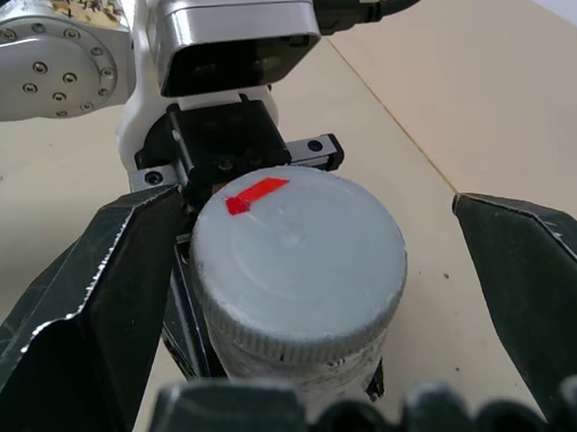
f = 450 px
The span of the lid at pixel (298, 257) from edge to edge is 44 mm.
